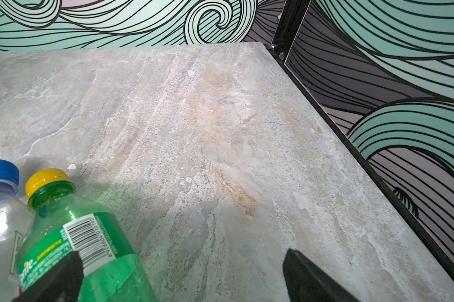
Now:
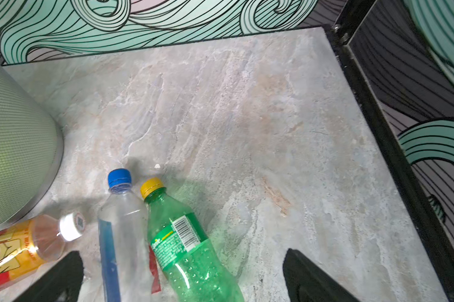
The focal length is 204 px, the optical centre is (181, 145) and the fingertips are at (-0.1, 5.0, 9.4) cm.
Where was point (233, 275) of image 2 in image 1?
out of view
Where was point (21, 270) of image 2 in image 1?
out of view
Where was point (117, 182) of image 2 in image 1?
out of view
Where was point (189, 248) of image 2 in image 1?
[89, 269]
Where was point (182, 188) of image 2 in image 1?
[106, 193]
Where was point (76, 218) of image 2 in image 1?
out of view
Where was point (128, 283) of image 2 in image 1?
out of view
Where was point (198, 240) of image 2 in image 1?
[112, 254]
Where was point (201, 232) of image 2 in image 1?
[121, 243]
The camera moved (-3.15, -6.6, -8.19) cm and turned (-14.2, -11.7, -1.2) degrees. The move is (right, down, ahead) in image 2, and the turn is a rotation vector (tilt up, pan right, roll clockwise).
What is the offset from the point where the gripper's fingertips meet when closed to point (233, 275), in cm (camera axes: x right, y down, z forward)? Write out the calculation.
Same point in image 1: out of view, so can't triangulate
Depth by eye: about 22.0 cm
Right of the camera: about 5.5 cm
Down from the camera: about 13.2 cm
Offset = (right, down, depth) - fingertips = (5.5, 13.2, 22.0) - (-0.1, 5.0, 9.4) = (5.6, 8.2, 12.6) cm
Between the fingers? no
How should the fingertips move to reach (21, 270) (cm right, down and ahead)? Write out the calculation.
Same point in image 1: out of view, so can't triangulate
Depth by eye: about 23.1 cm
Right of the camera: about -18.2 cm
Down from the camera: about 13.3 cm
Offset = (right, down, depth) - fingertips = (-18.2, 13.3, 23.1) - (-0.1, 5.0, 9.4) = (-18.1, 8.3, 13.7) cm
Between the fingers? no
